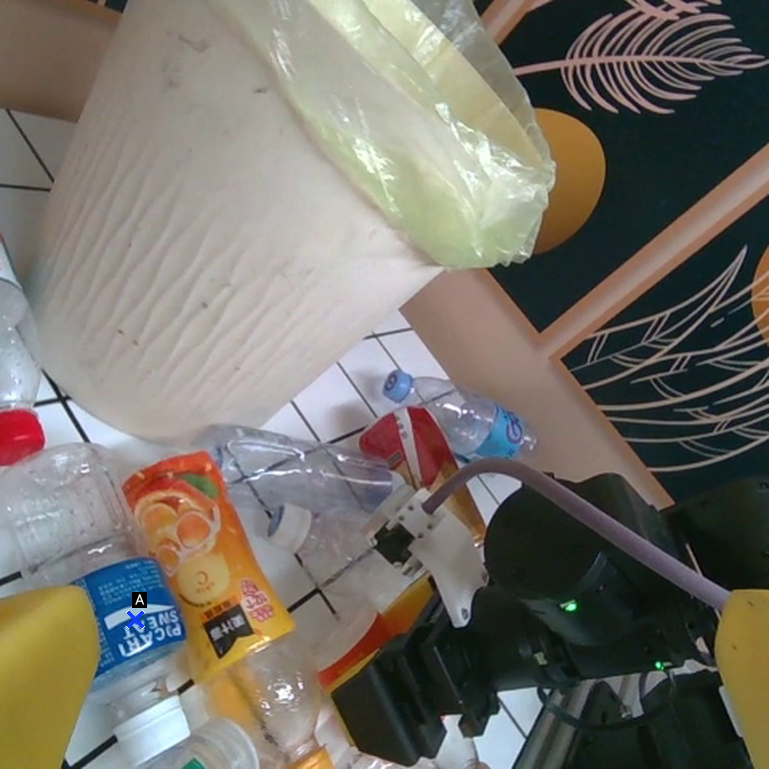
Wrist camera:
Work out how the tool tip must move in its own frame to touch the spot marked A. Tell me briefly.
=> 12.7 cm left, 16.0 cm down and 15.0 cm forward in the gripper frame.
